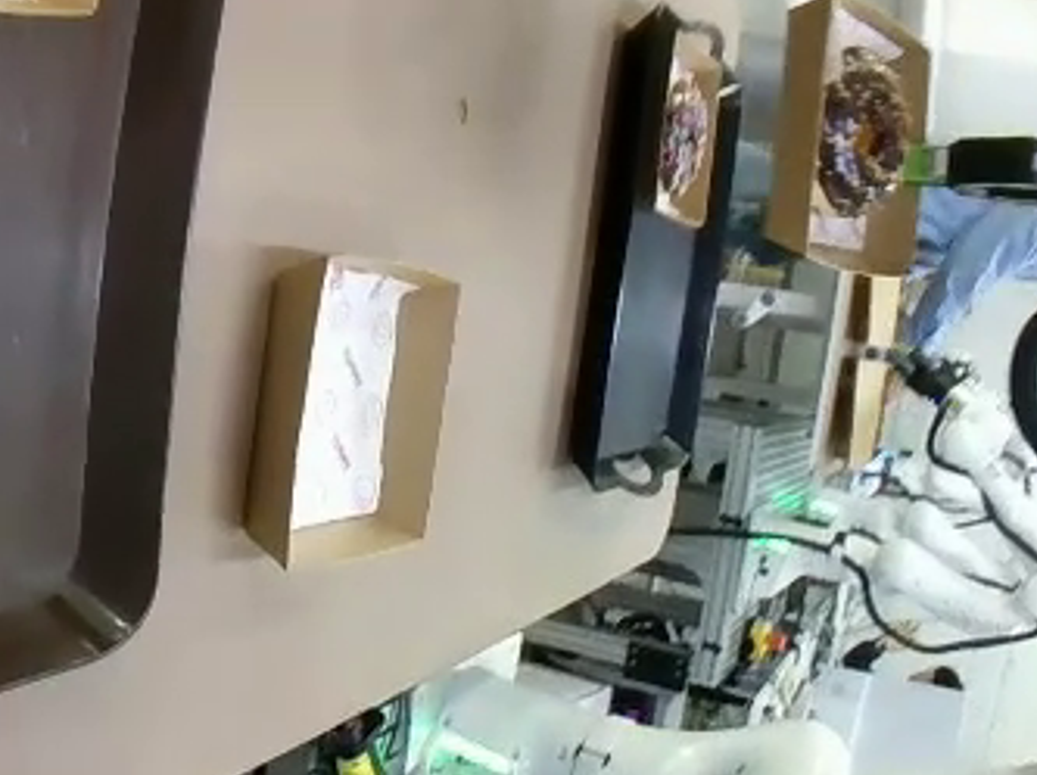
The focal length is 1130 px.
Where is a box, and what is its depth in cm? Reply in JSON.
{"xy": [350, 499], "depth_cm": 59.6}
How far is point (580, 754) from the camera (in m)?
1.080
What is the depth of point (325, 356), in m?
0.543
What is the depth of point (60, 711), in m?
0.423
